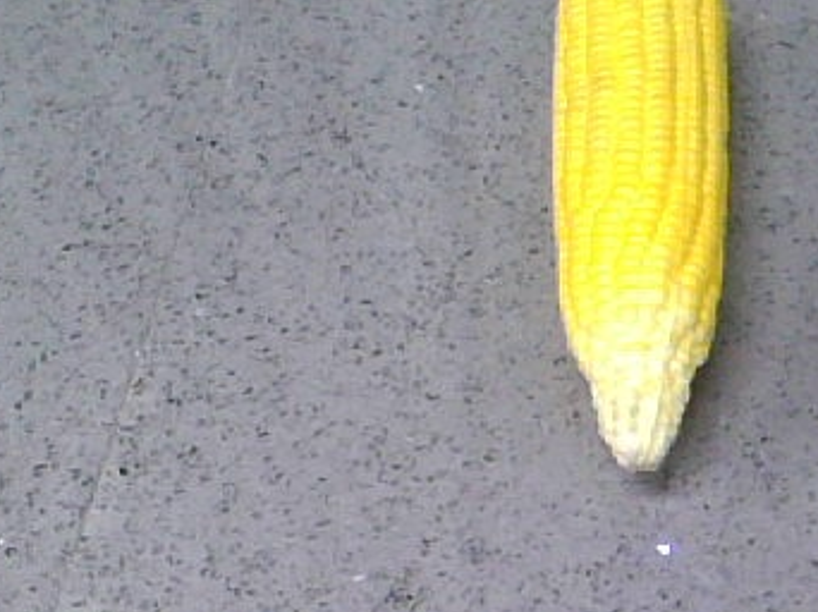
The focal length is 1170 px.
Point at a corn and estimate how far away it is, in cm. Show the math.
Location: (642, 170)
Edges: (553, 202), (730, 202)
Span in pixels = 730 - 553 = 177 px
True span ≈ 4.7 cm
Distance from the camera = focal length · true span / span in pixels = 1170 · 4.7 / 177 = 31.1 cm
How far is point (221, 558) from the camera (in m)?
0.30
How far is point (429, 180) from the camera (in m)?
0.37
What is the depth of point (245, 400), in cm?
32.4
